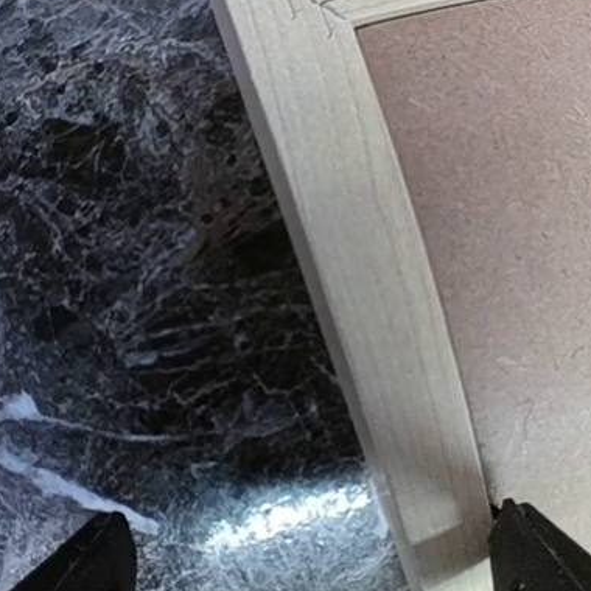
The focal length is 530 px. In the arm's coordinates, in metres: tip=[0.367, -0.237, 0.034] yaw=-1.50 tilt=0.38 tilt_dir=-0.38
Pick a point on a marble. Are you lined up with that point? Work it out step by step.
Marble: pixel (69, 330)
Where the gripper would land: (298, 491)
Gap right in the picture ≈ -0.046 m
Gap up in the picture ≈ 0.039 m
Picture right, in the arm's axes = (cos(yaw), sin(yaw)) = (cos(-1.50), sin(-1.50)) = (0.071, -0.997)
Picture up, in the arm's axes = (-sin(yaw), cos(yaw)) = (0.997, 0.071)
Move = gap right × picture right + gap up × picture up = -0.046 × (0.071, -0.997) + 0.039 × (0.997, 0.071) = (0.036, 0.049) m
Target = tip + move = (0.367, -0.237) + (0.036, 0.049) = (0.403, -0.188) m
Distance to move = √(0.036² + 0.049²) = 0.061 m
Lined up (within 0.02 m)? 0.061 ≥ 0.02, so no
